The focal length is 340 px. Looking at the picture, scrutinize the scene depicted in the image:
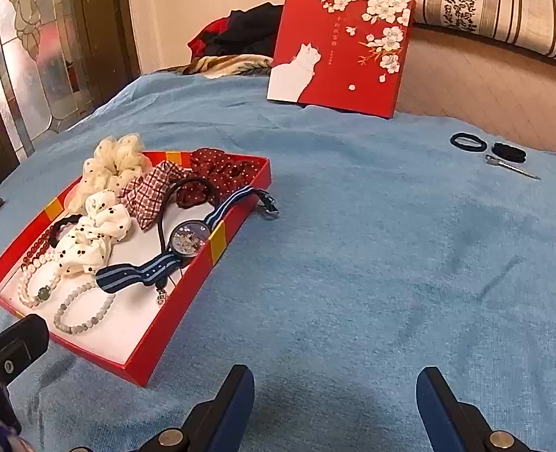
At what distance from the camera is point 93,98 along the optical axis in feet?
3.569

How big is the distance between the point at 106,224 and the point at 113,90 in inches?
44.48

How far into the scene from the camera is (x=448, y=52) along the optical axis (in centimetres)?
52.2

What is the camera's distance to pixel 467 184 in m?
0.353

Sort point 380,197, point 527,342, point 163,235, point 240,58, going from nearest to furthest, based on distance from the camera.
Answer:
point 527,342 → point 163,235 → point 380,197 → point 240,58

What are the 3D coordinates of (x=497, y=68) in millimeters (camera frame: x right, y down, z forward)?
(386, -321, 482)

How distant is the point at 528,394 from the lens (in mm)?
163

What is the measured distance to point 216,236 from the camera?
11.23 inches

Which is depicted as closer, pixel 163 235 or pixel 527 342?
pixel 527 342

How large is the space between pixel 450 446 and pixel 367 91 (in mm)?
565

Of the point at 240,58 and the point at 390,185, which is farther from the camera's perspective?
the point at 240,58

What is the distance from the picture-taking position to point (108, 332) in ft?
0.799

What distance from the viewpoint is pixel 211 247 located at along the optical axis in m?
0.280

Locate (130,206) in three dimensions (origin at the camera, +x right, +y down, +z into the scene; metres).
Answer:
(-0.162, -0.026, 0.344)

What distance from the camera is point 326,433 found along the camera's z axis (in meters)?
0.170

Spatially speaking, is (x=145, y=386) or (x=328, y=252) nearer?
(x=145, y=386)

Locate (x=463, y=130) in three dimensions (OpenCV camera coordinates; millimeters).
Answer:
(310, -179, 503)

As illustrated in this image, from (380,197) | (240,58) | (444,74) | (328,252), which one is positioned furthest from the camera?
(240,58)

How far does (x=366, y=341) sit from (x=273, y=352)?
66mm

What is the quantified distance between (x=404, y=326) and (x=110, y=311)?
0.795 feet

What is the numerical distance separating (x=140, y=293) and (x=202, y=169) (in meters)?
0.144

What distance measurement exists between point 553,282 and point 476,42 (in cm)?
48.9

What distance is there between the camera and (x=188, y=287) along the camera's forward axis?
0.842 ft
